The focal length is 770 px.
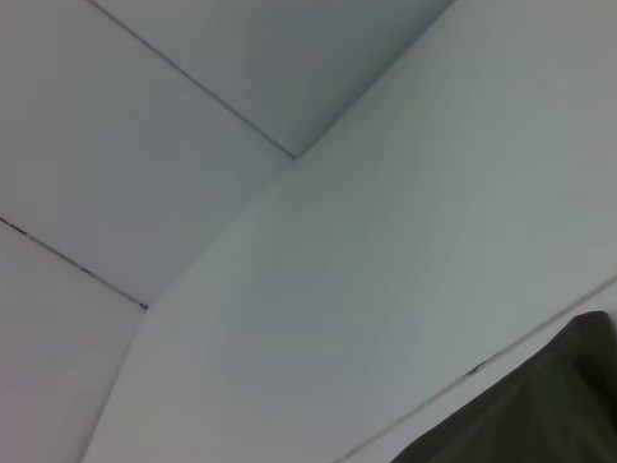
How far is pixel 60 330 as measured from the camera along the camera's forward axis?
114.4cm

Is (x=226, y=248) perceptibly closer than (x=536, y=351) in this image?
No

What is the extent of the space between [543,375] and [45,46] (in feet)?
2.652

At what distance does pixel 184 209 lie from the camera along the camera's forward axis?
112.6cm

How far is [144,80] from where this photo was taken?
1000 mm

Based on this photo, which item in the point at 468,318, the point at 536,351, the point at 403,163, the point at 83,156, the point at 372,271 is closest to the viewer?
the point at 536,351

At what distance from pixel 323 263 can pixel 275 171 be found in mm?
344

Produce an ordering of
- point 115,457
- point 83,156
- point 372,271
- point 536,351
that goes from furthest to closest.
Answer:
point 83,156, point 115,457, point 372,271, point 536,351

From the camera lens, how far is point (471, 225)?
554mm

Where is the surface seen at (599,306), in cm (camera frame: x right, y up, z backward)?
(15.0, -3.9, -39.2)

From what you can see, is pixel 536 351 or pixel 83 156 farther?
pixel 83 156

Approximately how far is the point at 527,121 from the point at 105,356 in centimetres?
80.0

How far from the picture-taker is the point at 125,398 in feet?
3.476

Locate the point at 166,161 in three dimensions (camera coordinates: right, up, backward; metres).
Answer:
(-0.195, 0.097, -1.075)

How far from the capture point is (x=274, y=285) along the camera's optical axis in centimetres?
83.2

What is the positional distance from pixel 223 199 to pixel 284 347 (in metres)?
0.440

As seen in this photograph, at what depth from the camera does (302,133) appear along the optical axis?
40.51 inches

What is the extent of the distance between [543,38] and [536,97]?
0.081 m

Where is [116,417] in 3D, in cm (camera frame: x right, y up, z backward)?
(-25.1, -24.5, -104.1)

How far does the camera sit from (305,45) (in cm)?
95.3

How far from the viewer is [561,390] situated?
0.358m

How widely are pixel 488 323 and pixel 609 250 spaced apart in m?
0.088

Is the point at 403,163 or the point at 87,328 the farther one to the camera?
the point at 87,328
